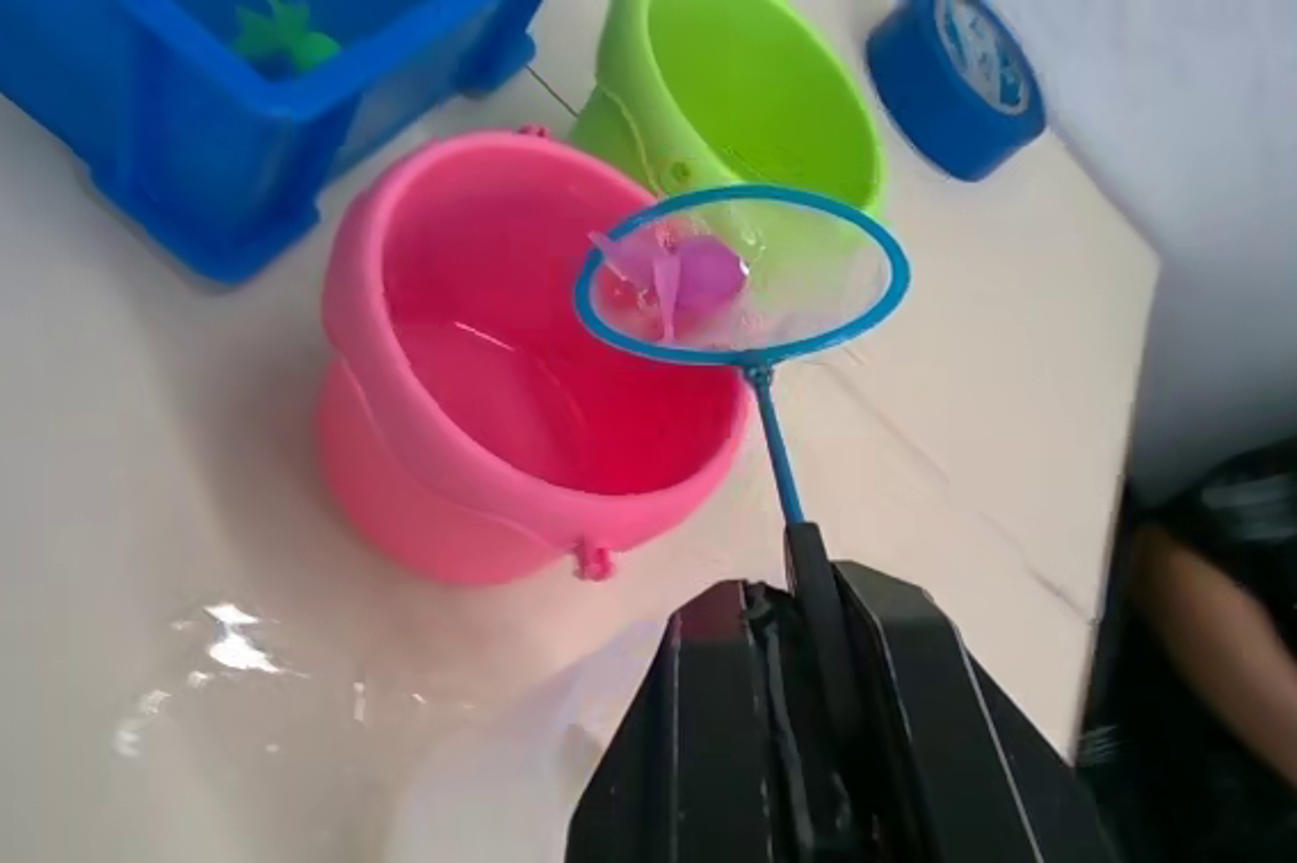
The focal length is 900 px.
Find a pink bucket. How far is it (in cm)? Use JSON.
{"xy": [464, 318], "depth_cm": 28.0}
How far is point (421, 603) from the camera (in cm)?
26.7
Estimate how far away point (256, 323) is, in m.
0.266
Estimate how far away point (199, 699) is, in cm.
22.9
